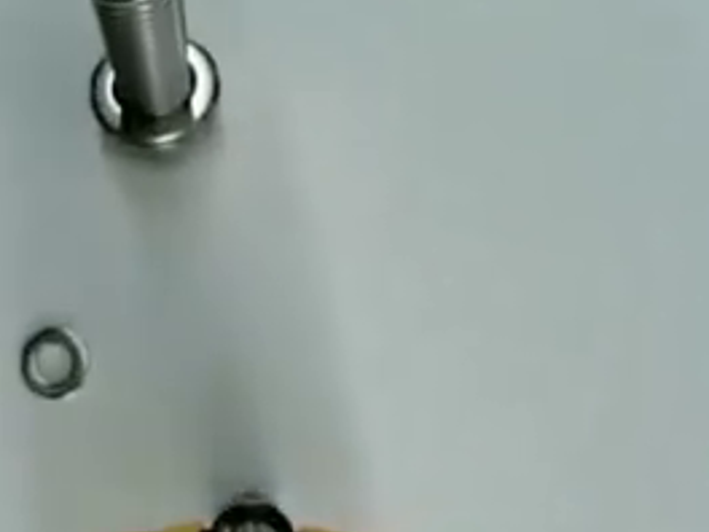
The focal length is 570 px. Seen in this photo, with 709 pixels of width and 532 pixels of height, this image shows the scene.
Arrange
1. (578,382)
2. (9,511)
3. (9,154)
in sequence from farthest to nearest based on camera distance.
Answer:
1. (578,382)
2. (9,154)
3. (9,511)

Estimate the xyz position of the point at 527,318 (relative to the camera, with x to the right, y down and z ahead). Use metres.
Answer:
(0.053, 0.015, 0.168)

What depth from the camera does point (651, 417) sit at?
170mm

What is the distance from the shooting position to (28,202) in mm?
143

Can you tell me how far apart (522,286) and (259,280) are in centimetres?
7.9

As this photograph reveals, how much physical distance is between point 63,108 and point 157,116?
1.61 inches

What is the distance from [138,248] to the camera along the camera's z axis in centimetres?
14.7

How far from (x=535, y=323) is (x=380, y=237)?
0.179ft

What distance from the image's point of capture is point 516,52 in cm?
19.4

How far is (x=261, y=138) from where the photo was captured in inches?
6.42

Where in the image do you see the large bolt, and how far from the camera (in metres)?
(146, 33), 0.106 metres

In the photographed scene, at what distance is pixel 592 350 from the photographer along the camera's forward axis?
0.17 m

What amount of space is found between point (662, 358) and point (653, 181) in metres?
0.07

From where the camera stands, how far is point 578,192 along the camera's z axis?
18.4 cm

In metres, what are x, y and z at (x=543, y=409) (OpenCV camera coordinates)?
(0.058, 0.042, 0.162)

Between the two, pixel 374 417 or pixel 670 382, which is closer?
pixel 374 417

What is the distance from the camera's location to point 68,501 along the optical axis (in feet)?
0.41

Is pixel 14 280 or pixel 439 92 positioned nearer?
pixel 14 280
